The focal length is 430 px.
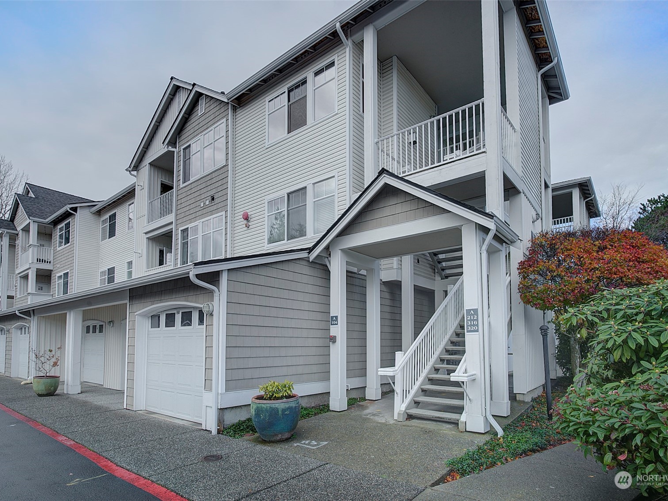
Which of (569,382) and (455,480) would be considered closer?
(455,480)

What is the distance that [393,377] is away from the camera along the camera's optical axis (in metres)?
10.3

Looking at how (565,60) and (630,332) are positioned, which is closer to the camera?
(630,332)

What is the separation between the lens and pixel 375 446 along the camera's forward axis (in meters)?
6.51

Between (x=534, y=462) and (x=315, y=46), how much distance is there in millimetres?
10678

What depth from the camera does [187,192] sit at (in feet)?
52.4

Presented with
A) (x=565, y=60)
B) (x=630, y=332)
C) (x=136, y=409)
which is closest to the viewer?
(x=630, y=332)

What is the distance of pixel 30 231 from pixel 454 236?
27429 millimetres

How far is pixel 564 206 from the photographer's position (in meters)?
19.3

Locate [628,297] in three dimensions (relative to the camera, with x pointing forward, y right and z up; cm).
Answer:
(482, 324, -51)

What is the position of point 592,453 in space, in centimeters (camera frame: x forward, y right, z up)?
(395, 234, -184)

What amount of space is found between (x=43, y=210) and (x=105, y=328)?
1684 centimetres

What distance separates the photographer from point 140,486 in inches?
210

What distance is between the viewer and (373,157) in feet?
34.6

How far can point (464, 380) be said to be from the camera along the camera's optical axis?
6872 mm

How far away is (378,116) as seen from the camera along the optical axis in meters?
11.5

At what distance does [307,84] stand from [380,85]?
6.75 feet

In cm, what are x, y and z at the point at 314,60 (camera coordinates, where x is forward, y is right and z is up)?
(1198, -54, 527)

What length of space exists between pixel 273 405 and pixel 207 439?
1398mm

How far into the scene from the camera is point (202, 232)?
48.9 ft

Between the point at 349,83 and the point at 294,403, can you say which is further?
the point at 349,83

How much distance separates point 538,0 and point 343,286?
311 inches

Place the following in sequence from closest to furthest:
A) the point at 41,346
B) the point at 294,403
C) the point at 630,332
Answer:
the point at 630,332
the point at 294,403
the point at 41,346
